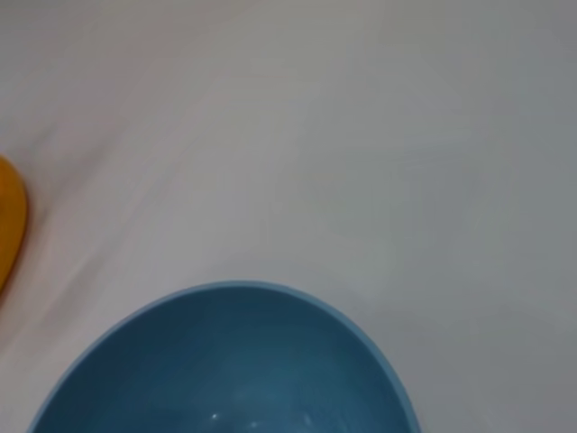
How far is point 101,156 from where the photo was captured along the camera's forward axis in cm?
40.7

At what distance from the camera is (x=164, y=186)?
0.370m

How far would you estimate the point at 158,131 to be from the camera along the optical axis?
16.12 inches

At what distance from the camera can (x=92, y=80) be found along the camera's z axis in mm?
475

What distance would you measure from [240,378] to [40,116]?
324mm

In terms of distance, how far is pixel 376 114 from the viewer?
1.197ft

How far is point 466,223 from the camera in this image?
0.967 ft

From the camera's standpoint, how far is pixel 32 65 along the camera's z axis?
0.518m

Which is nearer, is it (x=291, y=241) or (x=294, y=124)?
(x=291, y=241)

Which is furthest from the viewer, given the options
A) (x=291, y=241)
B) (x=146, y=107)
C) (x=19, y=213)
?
(x=146, y=107)

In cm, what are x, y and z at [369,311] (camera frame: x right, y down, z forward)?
(3.8, 4.7, 27.5)

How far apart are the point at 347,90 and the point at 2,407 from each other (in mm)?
287

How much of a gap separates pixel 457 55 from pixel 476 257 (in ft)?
0.553

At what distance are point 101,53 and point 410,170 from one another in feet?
1.063

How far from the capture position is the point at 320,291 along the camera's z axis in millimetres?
289

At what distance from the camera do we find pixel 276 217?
329 mm

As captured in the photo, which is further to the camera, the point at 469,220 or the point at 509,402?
the point at 469,220

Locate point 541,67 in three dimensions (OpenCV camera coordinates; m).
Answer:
(0.159, -0.097, 0.356)

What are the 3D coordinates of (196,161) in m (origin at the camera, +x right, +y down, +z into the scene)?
(-0.068, -0.039, 0.379)

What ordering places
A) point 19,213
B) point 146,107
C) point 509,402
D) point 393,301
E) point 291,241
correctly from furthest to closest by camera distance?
point 146,107
point 19,213
point 291,241
point 393,301
point 509,402

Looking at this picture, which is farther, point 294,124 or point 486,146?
point 294,124

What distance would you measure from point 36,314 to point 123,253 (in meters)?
0.060

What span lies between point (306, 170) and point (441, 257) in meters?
0.106
